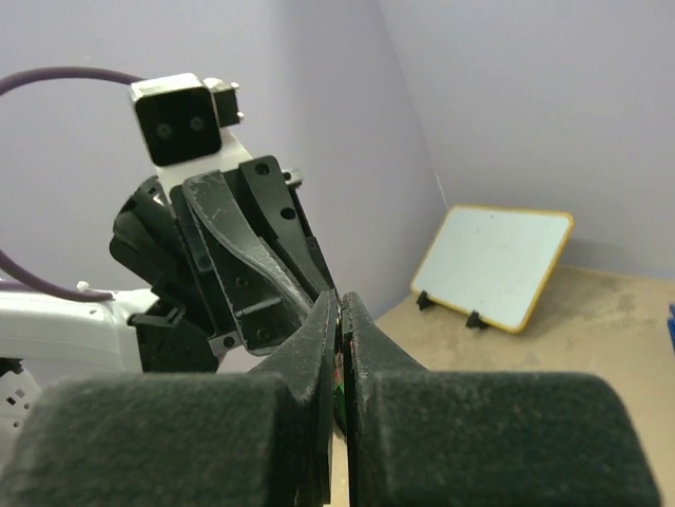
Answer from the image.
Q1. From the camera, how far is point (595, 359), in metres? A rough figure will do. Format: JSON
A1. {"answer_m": 0.56}

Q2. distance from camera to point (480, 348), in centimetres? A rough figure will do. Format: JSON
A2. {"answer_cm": 68}

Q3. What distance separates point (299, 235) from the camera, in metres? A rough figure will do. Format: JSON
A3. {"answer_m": 0.21}

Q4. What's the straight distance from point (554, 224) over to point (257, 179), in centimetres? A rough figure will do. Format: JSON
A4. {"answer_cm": 60}

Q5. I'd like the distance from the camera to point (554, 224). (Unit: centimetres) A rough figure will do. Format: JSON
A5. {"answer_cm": 67}

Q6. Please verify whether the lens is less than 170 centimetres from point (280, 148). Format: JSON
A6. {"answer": true}

